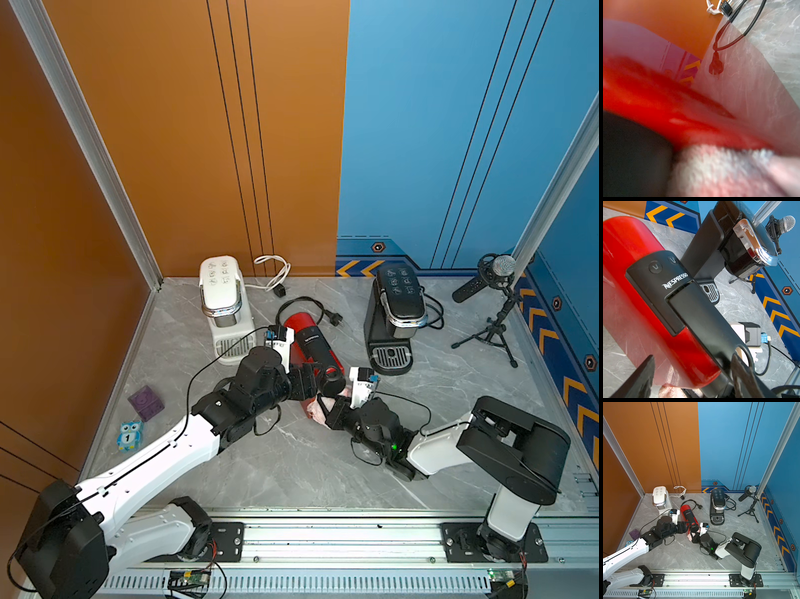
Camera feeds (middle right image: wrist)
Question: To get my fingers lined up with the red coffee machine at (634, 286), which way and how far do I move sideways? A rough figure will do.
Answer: left 2 in

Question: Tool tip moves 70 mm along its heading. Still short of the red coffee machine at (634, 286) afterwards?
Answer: no

